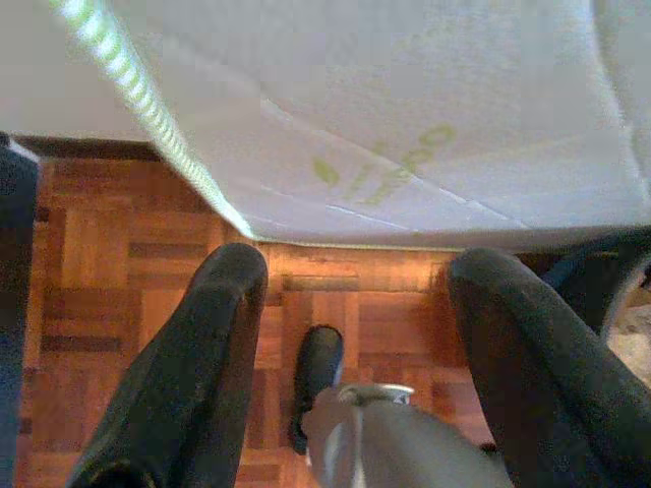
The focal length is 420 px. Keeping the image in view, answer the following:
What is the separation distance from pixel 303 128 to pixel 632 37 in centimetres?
12.8

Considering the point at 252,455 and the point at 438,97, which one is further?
the point at 252,455

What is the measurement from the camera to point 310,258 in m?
0.668

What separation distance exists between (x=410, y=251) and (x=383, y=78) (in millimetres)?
551

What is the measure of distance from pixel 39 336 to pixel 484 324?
733mm

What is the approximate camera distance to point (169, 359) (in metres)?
0.062

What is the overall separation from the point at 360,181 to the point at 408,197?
2.33 inches

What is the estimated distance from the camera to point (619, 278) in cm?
43.1

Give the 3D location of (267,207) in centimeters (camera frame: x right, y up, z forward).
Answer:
(-5.6, 3.4, 38.7)

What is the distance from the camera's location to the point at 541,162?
0.746 feet

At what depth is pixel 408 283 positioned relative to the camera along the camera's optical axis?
26.82 inches

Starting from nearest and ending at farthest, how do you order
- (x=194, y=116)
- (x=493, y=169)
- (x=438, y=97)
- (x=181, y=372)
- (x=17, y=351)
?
(x=181, y=372)
(x=438, y=97)
(x=194, y=116)
(x=493, y=169)
(x=17, y=351)

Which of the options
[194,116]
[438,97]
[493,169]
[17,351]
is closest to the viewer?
[438,97]

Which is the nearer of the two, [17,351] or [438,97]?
[438,97]

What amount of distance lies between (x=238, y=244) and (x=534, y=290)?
0.216 ft

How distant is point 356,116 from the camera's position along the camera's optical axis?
0.593 feet

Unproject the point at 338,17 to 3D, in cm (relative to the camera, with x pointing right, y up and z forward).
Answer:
(0.3, 6.6, 12.0)

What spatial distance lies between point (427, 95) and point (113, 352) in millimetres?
640

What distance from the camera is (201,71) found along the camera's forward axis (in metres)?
0.151

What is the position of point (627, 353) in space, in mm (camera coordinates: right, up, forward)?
(411, -149, 558)

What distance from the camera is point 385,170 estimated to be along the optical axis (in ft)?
0.817

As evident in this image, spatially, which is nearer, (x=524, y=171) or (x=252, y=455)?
(x=524, y=171)

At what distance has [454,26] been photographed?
12.2 centimetres
